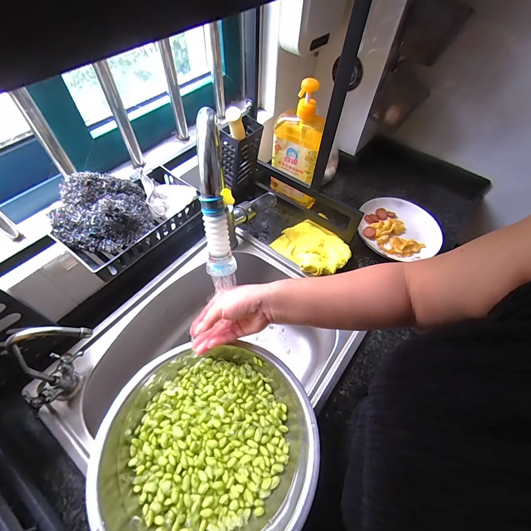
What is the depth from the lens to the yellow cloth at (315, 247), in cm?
62.6
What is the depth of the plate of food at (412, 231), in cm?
66.8
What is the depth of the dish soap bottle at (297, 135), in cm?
60.3
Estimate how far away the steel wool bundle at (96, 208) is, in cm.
35.1
